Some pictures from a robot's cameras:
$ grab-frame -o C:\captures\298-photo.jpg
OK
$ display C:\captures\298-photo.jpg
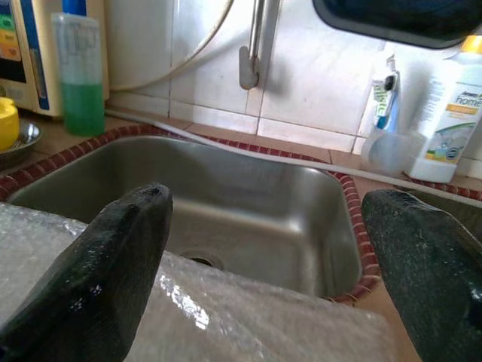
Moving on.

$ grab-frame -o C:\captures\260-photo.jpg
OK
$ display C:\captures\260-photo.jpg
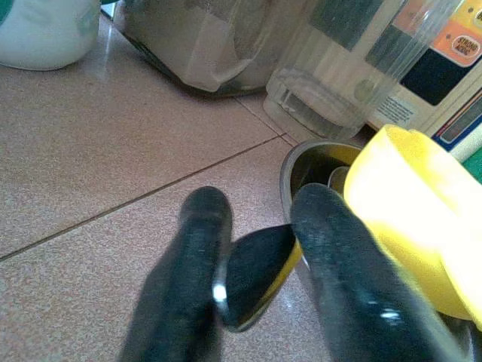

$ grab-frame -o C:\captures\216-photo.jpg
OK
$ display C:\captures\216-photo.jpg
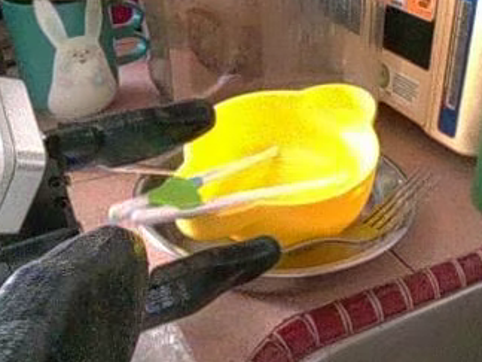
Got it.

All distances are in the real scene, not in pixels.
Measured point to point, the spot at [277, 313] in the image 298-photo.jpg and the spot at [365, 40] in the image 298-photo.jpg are 50 cm apart.
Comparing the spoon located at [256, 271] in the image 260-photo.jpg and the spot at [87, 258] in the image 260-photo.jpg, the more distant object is the spot at [87, 258] in the image 260-photo.jpg.
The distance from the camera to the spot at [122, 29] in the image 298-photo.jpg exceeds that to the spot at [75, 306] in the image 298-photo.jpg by 54 cm.
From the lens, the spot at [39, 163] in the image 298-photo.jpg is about 39 cm away.
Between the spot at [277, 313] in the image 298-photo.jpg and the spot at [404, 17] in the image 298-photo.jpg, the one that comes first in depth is the spot at [277, 313] in the image 298-photo.jpg.
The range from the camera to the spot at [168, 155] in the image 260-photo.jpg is 18 cm.
